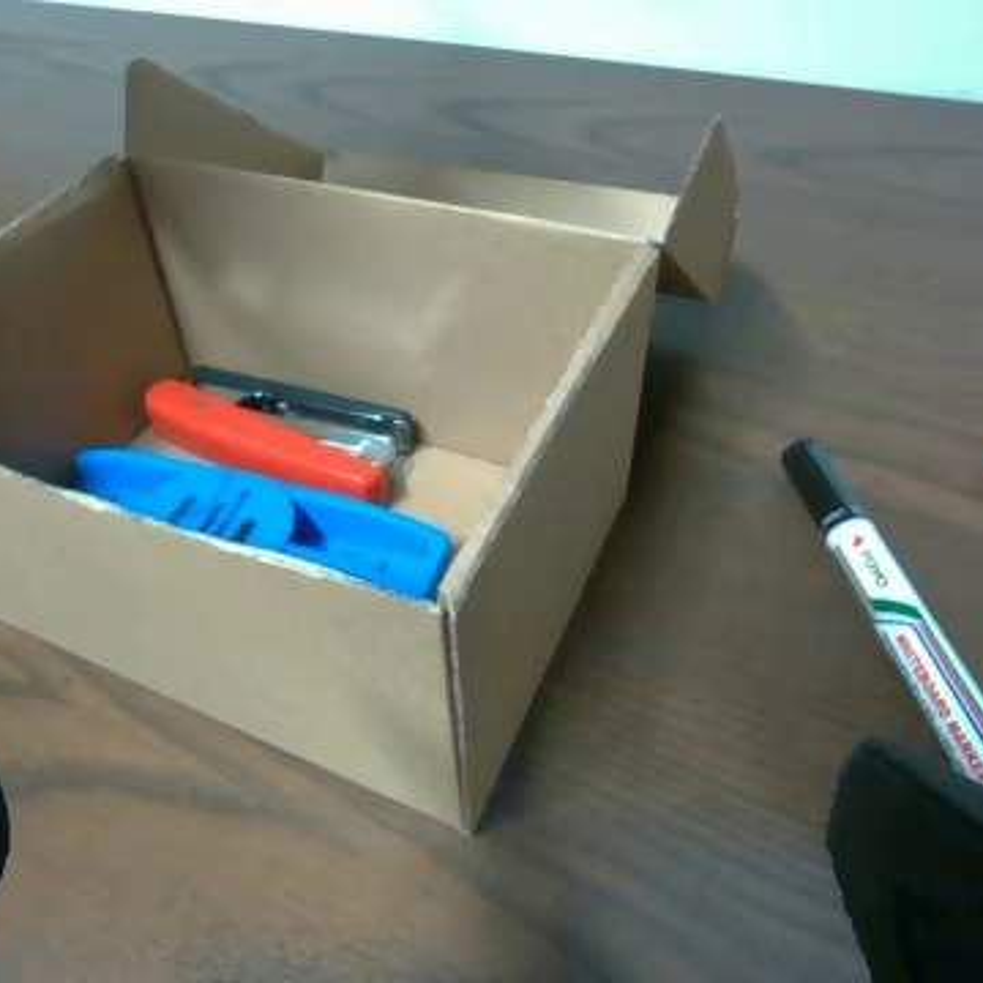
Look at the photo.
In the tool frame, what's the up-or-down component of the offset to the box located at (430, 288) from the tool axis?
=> Approximately 1.2 centimeters up.
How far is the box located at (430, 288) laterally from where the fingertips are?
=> Approximately 0.6 centimeters to the right.
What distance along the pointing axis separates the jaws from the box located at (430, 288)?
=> 20.9 centimeters ahead.
